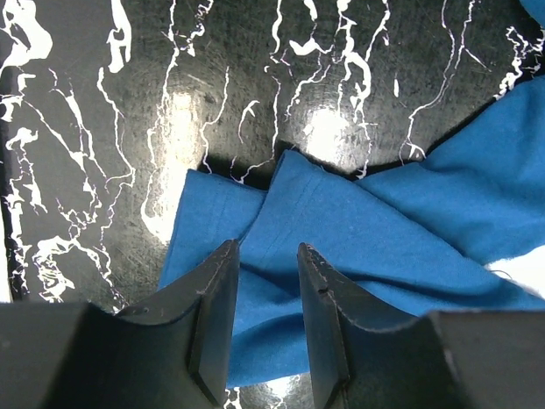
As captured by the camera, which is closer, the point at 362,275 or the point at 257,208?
the point at 257,208

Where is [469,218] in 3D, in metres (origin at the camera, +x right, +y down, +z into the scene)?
(0.131, 0.010, 0.226)

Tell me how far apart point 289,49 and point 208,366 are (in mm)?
176

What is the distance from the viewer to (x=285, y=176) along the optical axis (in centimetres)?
20.4

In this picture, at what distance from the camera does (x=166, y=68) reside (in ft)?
0.668

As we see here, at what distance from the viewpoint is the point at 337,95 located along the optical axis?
0.211m

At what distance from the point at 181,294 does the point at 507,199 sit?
0.222 m

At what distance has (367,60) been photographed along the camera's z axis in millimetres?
204

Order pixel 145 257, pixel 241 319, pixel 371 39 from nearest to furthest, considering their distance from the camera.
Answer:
1. pixel 371 39
2. pixel 241 319
3. pixel 145 257

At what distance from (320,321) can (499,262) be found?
0.220 meters

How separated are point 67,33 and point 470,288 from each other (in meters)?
0.317

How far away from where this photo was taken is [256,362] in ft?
0.802

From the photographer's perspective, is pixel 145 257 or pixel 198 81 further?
pixel 145 257

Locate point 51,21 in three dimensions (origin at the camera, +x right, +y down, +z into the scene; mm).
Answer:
(-126, -104, 194)

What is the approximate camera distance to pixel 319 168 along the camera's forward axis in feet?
0.676

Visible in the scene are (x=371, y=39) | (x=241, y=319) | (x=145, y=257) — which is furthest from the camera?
(x=145, y=257)

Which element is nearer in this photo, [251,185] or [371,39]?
[371,39]

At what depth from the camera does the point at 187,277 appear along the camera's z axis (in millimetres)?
100

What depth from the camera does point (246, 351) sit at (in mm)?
247

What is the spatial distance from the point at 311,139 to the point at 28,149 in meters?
0.183

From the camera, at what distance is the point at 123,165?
8.80 inches

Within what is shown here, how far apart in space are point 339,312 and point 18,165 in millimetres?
238

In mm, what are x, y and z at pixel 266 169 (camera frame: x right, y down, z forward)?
(-4, -23, 226)
